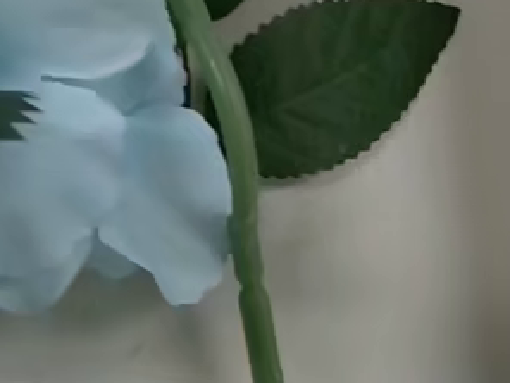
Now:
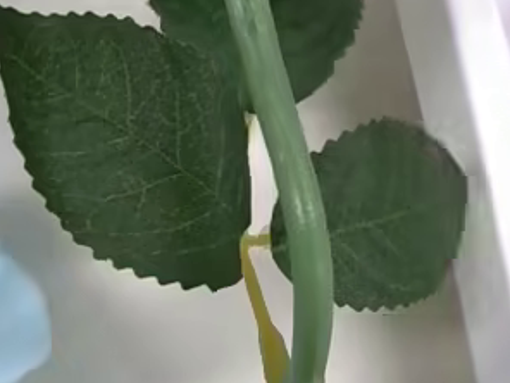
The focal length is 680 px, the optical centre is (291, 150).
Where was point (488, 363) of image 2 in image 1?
out of view
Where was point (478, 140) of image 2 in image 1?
out of view
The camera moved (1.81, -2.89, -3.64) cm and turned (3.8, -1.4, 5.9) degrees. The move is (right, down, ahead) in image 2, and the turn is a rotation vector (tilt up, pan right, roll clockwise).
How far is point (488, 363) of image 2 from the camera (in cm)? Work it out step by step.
Match in image 1: out of view, so can't triangulate
Estimated depth ≈ 15.2 cm
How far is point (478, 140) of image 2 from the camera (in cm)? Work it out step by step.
Match in image 1: out of view, so can't triangulate
Estimated depth ≈ 14.4 cm
